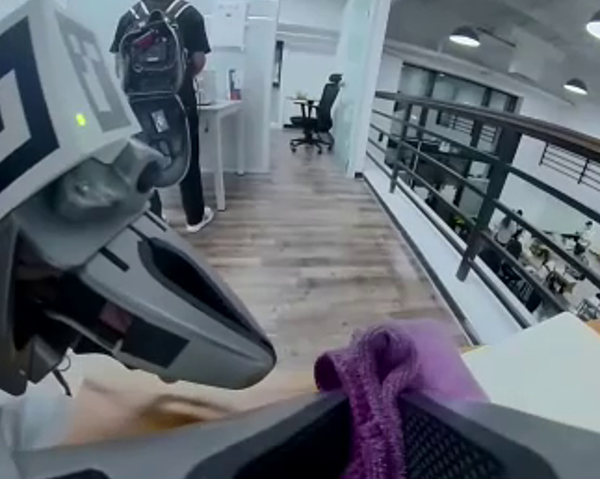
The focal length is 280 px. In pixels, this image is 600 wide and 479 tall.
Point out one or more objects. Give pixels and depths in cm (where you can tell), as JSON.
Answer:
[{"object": "board", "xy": [595, 375], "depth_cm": 10.8}, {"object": "cloth", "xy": [381, 442], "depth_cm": 8.7}, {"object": "person", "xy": [195, 36]}]

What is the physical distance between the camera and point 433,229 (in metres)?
1.86

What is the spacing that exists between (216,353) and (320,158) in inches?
158.12

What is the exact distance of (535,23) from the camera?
3.29 m

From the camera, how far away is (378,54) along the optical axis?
102.23 inches

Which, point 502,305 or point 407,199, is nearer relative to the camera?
point 502,305

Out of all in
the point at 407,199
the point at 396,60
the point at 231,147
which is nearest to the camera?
the point at 407,199

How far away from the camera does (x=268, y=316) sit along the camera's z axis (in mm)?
1335

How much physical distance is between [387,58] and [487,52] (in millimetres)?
2074

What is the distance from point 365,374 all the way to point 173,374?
0.09 m

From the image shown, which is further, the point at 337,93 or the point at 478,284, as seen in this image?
the point at 337,93

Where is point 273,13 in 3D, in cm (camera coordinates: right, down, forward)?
(-35.5, -212.5, 235.1)

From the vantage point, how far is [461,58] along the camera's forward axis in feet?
14.68

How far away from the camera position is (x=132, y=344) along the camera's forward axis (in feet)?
0.35

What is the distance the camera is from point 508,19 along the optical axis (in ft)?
11.81

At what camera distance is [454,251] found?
1598 millimetres

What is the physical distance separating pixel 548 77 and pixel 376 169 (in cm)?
488.3

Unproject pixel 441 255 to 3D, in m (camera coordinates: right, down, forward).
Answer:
(0.876, 0.094, 1.600)
